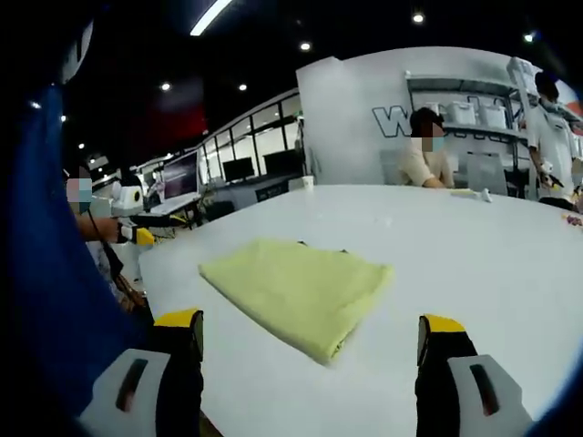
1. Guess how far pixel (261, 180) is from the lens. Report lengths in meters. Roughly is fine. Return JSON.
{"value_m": 2.86}
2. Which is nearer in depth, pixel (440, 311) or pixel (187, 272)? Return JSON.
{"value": "pixel (440, 311)"}
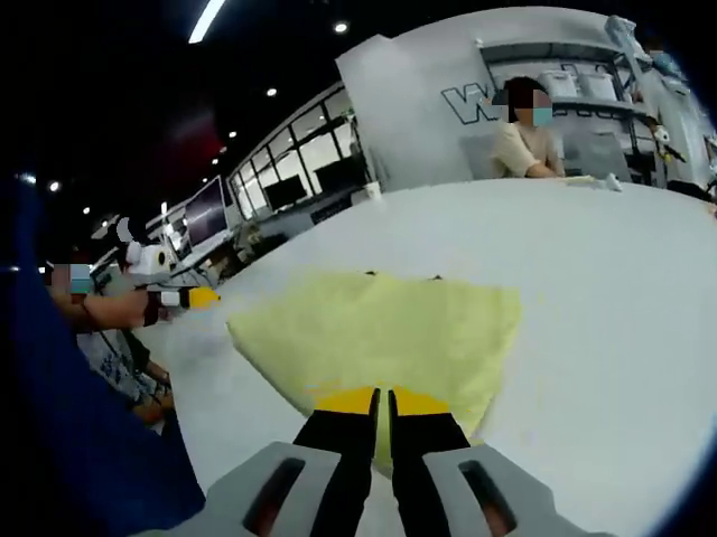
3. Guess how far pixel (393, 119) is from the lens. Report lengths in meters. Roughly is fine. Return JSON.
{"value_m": 2.37}
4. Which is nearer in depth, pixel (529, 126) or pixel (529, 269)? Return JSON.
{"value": "pixel (529, 269)"}
